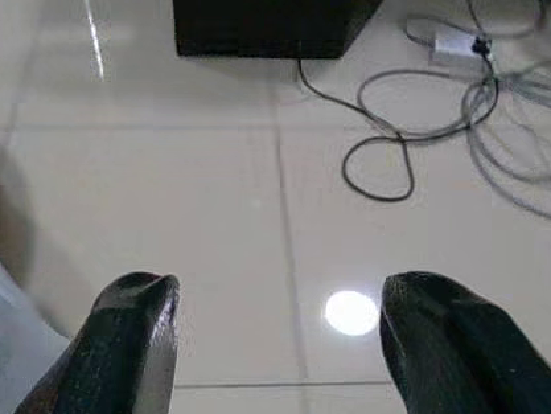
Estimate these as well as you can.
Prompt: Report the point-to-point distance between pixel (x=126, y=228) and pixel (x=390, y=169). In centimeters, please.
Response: Around 51.6 centimetres.

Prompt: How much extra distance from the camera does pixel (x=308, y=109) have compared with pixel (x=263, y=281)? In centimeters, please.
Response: Roughly 24.3 centimetres farther from the camera.

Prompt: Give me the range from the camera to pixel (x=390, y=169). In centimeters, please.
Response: 107.4 centimetres.

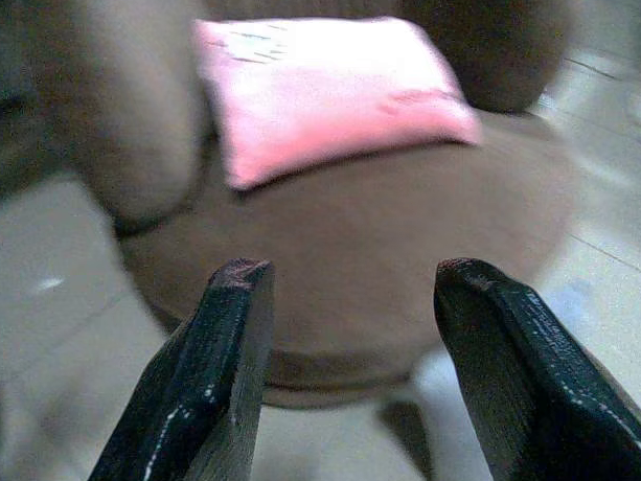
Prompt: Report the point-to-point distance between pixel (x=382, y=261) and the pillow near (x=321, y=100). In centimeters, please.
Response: Around 24.7 centimetres.

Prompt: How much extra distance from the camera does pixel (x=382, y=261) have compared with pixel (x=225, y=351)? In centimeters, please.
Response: Roughly 49.5 centimetres farther from the camera.

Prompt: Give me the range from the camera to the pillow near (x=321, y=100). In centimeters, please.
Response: 61.0 centimetres.

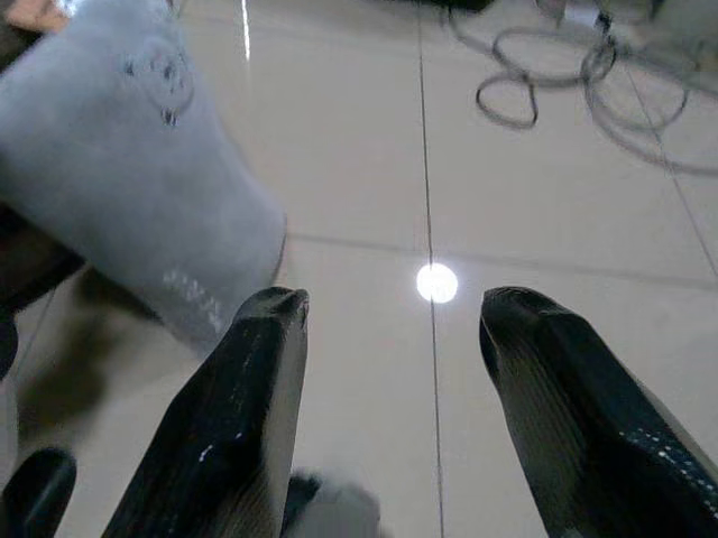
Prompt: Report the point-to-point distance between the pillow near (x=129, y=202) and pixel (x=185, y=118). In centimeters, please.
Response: Around 10.6 centimetres.

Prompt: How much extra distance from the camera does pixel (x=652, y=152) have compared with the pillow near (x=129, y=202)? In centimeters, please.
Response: Roughly 53.4 centimetres farther from the camera.

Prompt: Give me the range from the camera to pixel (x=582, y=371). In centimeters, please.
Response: 6.4 centimetres.

